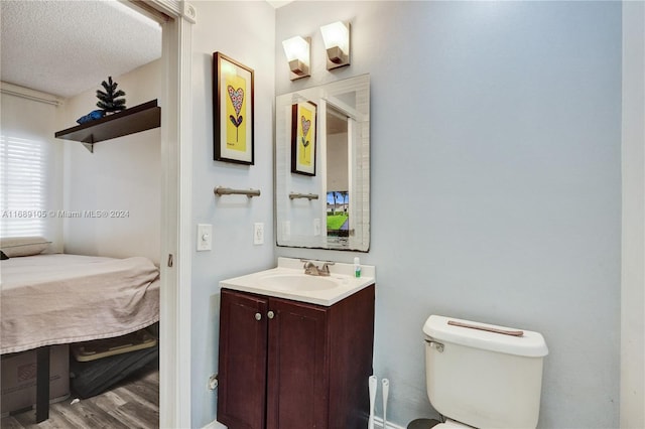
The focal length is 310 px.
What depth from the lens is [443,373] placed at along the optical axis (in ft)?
3.92

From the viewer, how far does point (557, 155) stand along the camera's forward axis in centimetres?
118

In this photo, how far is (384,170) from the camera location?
5.08ft

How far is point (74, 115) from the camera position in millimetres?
3291

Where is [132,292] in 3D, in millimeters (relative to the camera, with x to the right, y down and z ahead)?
(-1247, 513, 2021)

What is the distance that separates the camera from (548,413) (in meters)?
1.20

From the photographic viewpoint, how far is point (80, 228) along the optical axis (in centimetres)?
317

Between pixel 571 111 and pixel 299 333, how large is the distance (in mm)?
1353

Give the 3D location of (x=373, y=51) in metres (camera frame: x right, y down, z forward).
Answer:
(0.26, -0.84, 1.58)

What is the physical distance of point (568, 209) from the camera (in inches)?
45.9

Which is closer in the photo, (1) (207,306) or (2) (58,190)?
(1) (207,306)

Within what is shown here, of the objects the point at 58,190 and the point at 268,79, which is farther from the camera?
the point at 58,190

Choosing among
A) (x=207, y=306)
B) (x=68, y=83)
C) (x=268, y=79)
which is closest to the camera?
(x=207, y=306)

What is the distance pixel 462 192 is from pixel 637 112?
605mm

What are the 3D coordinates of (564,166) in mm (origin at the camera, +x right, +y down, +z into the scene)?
(921, -182, 1170)

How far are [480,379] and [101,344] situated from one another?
7.71 feet

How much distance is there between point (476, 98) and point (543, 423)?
1.35m

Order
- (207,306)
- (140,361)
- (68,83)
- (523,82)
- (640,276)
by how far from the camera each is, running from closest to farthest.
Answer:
(640,276)
(523,82)
(207,306)
(140,361)
(68,83)

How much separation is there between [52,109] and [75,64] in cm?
102

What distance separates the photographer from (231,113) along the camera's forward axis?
1.56 metres

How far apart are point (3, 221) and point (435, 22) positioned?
12.8 feet

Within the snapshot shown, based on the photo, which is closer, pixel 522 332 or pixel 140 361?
pixel 522 332

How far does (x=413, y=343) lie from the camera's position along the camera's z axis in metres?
1.47
